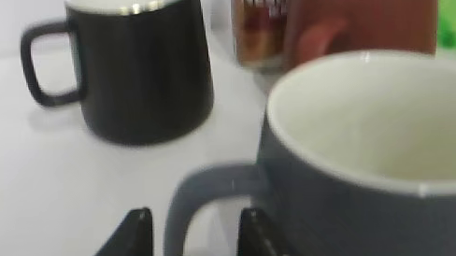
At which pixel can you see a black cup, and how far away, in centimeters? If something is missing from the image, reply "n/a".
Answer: (370, 220), 12.2 cm
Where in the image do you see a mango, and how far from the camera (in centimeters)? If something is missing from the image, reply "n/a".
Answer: n/a
